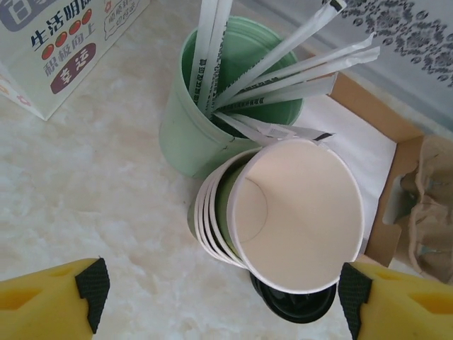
Coming at the black lid from the side opposite the gripper: is that from the left or right in the image?
Options: left | right
=> right
From the middle of the image, which direction, left or right, should a sideways sweep go so that it meets the cardboard box at pixel x=54, y=40 on its way to the border?
Options: left | right
=> left
Suppose a toy car drives from the cardboard box at pixel x=54, y=40 straight to the photo's right side. Does it have to cross the middle of the photo?
Options: yes | no
=> yes
